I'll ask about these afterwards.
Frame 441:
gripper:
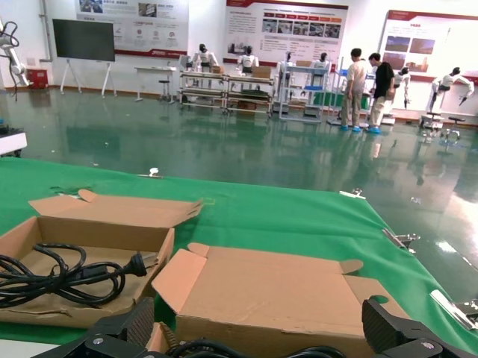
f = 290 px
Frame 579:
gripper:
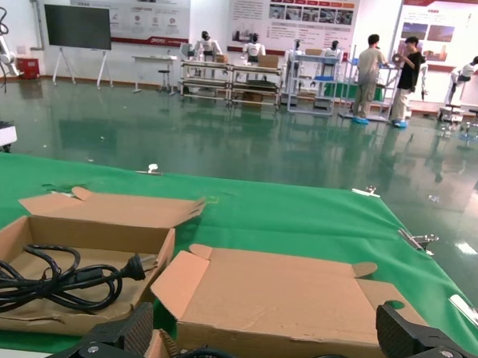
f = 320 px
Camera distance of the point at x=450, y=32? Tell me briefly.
Roughly 5.80 m.
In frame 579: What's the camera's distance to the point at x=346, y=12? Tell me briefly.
Somewhere near 5.94 m.
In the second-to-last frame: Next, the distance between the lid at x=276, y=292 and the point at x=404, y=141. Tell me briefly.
Best guess: 5.87 m.
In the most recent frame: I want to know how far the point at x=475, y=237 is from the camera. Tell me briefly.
Close to 2.42 m.
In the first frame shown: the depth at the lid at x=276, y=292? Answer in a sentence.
It's about 0.41 m away.
